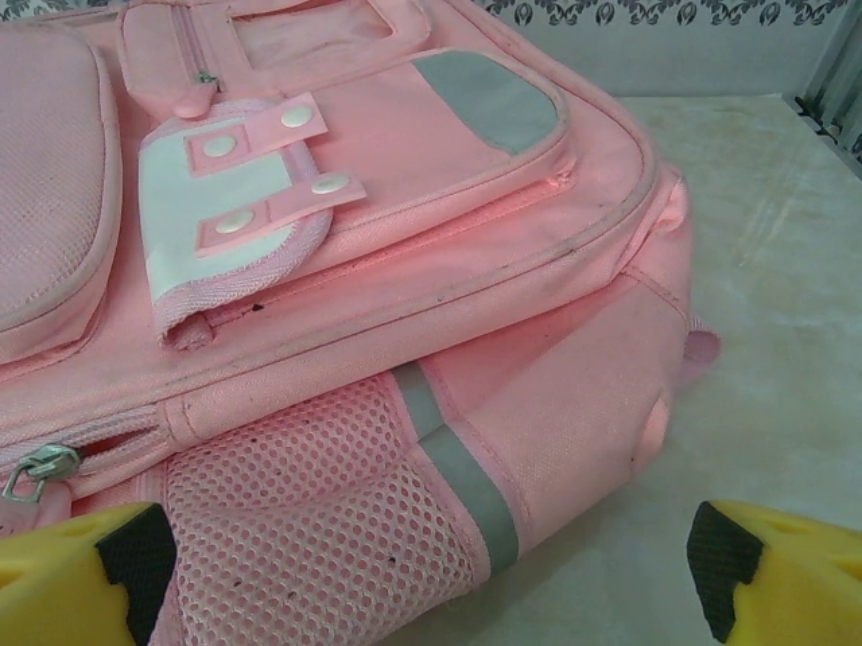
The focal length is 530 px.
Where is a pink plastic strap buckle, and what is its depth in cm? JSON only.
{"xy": [213, 151], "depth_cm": 20.4}
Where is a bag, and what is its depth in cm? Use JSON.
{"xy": [387, 333], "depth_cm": 15.6}
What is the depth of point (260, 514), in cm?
14.0
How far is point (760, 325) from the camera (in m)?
0.232
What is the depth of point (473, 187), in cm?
17.2
